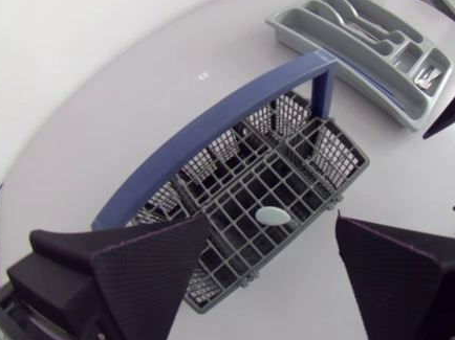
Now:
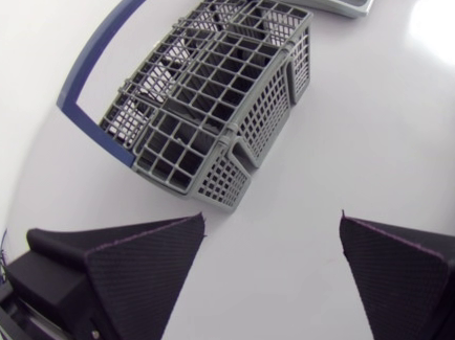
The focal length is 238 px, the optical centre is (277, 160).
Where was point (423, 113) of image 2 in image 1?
hidden
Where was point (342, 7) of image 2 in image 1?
[398, 116]
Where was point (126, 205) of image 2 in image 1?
hidden
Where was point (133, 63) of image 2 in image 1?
[173, 89]
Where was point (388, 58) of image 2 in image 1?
[421, 186]
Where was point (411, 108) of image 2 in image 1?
hidden
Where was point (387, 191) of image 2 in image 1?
hidden
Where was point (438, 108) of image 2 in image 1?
hidden
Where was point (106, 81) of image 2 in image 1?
[141, 95]
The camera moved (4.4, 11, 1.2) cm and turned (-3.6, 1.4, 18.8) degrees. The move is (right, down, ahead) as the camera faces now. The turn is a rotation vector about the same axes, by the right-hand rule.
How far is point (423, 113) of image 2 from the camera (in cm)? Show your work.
Same point in image 1: hidden, so can't triangulate
Depth ≈ 28.7 cm
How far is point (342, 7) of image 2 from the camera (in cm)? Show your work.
Same point in image 1: (398, 116)
Lens distortion: too large to triangulate
Depth ≈ 33.5 cm
